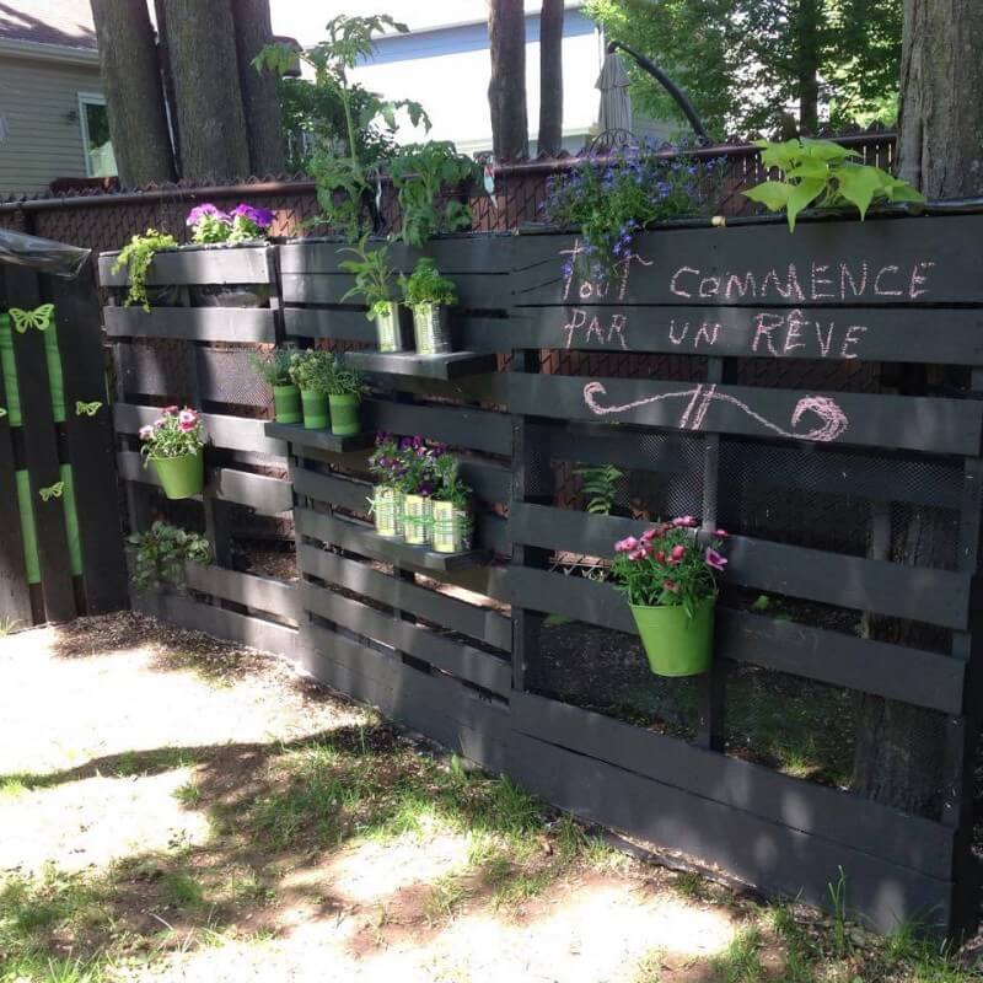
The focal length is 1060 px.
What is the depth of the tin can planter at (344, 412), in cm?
430.9
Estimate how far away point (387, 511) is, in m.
4.066
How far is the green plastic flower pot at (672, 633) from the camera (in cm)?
304.9
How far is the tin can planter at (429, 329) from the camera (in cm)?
377.7
